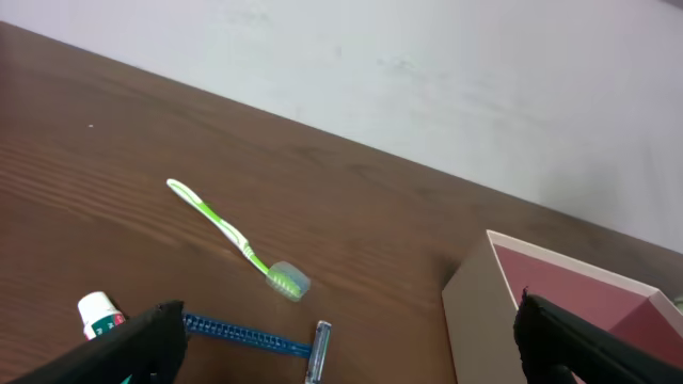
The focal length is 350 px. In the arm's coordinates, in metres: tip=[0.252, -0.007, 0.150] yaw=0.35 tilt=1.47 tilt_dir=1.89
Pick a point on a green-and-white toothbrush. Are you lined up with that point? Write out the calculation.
Green-and-white toothbrush: pixel (285, 277)
Spot straight below the gripper: below the image
Error right in the image ~ 0.001 m
Error up in the image ~ 0.149 m
Image right, in the arm's axes = (cos(yaw), sin(yaw)) = (cos(0.35), sin(0.35)) = (0.939, 0.343)
Image up, in the arm's axes = (-sin(yaw), cos(yaw)) = (-0.343, 0.939)
Move = error right * image right + error up * image up = 0.001 * (0.939, 0.343) + 0.149 * (-0.343, 0.939) = (-0.050, 0.140) m
New position = tip + move = (0.252, -0.007) + (-0.050, 0.140) = (0.202, 0.133) m
Length of the move = sqrt((-0.050)**2 + 0.140**2) = 0.149 m
Lined up (within 0.02 m)? 0.149 >= 0.02, so no
